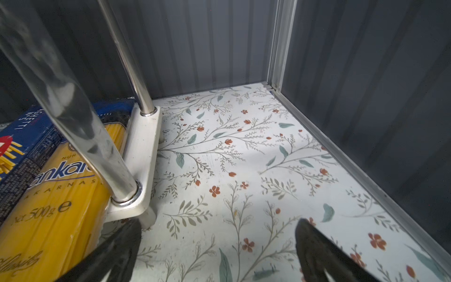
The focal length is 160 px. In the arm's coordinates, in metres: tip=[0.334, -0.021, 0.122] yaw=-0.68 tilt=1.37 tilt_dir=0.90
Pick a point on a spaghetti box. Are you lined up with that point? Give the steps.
Spaghetti box: pixel (30, 138)
Where the gripper would land if lowered straight down: (221, 280)
Error right in the image: about -0.228 m
Error up in the image: about 0.110 m
Image right, in the arm's axes = (cos(yaw), sin(yaw)) = (cos(-0.68), sin(-0.68)) = (0.778, -0.629)
Image up, in the arm's axes = (-sin(yaw), cos(yaw)) = (0.629, 0.778)
Move = error right * image right + error up * image up = -0.228 * (0.778, -0.629) + 0.110 * (0.629, 0.778) = (-0.108, 0.229) m
Goal = tip + move = (0.334, -0.021) + (-0.108, 0.229) = (0.226, 0.208) m
Length of the move = sqrt((-0.108)^2 + 0.229^2) = 0.253 m
Lined up (within 0.02 m)? 0.253 >= 0.02, so no
